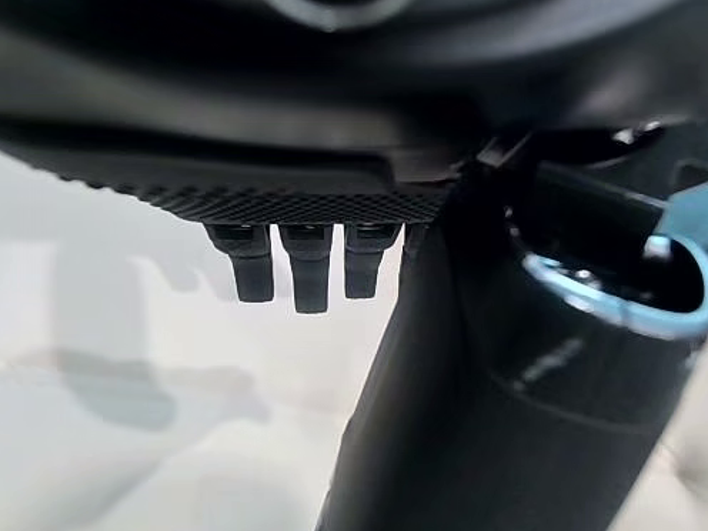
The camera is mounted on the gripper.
**Question:** depth from camera for the point at (137,107)
No need to be exact.
**Answer:** approx. 2 inches

**Question:** I'm wondering how far the point at (214,413) is from the point at (424,528). No need to be exact.
**Answer:** approx. 7 inches

**Question:** Depth reading at the point at (221,394)? No need to be exact.
**Answer:** approx. 9 inches

**Question:** Does the point at (139,414) or the point at (575,93) sit farther from the camera?
**Answer:** the point at (139,414)

